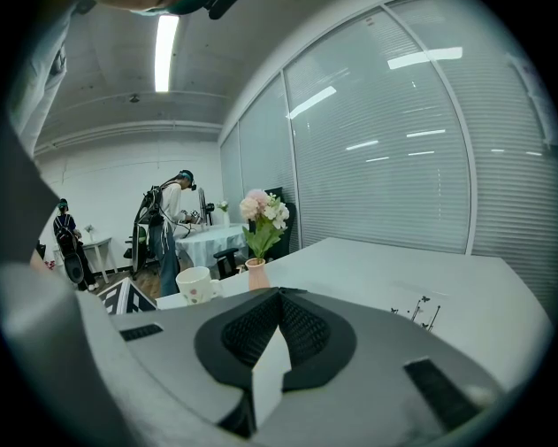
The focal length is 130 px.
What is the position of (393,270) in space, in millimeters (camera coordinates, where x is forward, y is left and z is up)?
(375, -409, -168)

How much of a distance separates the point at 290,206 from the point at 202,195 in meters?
1.81

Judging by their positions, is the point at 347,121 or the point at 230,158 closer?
the point at 347,121

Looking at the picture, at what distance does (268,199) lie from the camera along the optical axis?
305 mm

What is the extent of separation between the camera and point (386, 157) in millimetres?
530

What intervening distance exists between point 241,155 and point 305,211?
1.40 m

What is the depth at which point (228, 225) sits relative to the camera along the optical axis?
1707 millimetres

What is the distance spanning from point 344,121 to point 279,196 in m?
0.74

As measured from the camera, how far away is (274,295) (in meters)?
0.10

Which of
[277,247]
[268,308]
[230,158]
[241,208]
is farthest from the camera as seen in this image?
[230,158]

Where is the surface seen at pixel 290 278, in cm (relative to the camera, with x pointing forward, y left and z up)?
(45.0, -4.0, -19.4)

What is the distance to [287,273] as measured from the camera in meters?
0.48

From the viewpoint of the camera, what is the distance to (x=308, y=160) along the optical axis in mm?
929

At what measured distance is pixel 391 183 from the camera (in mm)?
542

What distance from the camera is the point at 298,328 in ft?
0.25

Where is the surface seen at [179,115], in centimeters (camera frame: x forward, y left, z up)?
(201.5, 217.3, 236.0)

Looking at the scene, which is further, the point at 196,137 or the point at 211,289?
the point at 196,137

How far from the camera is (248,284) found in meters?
0.43

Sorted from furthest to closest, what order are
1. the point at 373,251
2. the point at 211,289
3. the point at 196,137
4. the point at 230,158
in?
the point at 196,137, the point at 230,158, the point at 373,251, the point at 211,289

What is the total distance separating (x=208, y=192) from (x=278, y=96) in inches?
91.85

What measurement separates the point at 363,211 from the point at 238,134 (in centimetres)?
205.0

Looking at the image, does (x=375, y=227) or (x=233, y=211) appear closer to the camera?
(x=375, y=227)

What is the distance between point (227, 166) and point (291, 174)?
70.74 inches
